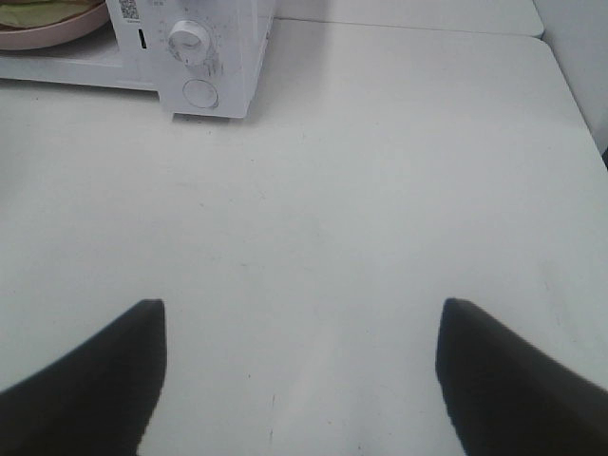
With the camera's rightward direction counted as positive, is the sideways correction the gripper needs to line up with the round button at pixel (x=199, y=92) negative or positive? -> negative
Where should a robot be, right or left of the round button at pixel (x=199, y=92), to push it away from the side edge of the picture it's nearest? -> left
